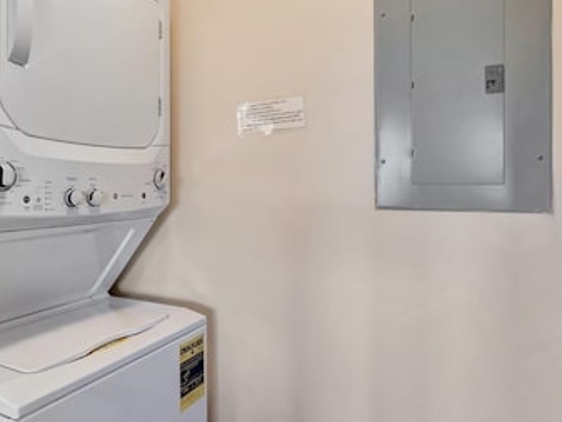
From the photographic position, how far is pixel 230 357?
1776mm

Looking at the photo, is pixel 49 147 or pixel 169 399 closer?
pixel 49 147

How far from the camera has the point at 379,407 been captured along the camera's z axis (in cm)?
160

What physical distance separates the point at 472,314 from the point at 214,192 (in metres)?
0.95

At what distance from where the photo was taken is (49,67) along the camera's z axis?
1061mm

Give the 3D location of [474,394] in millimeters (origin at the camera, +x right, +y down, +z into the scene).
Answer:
(557, 544, 1501)

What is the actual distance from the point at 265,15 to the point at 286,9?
0.08 meters

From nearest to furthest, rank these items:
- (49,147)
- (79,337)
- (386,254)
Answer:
1. (49,147)
2. (79,337)
3. (386,254)

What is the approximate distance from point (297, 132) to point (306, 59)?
10.2 inches

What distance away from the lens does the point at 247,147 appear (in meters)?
1.70

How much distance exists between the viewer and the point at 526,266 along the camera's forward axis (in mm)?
1434

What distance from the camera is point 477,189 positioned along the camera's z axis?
4.76 feet

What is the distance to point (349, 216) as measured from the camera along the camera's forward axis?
1587 mm

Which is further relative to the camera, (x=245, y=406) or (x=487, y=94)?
(x=245, y=406)

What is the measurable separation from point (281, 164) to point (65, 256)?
816 millimetres

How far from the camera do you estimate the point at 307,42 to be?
1.60 meters

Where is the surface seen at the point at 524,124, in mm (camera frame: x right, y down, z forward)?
(663, -248, 1397)

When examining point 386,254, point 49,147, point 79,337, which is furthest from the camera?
point 386,254

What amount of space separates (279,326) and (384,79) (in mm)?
931

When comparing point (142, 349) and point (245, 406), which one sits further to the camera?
point (245, 406)

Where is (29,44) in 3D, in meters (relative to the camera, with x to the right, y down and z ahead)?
(-0.62, -0.41, 0.99)

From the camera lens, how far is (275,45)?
64.5 inches

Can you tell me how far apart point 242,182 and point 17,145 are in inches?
34.6
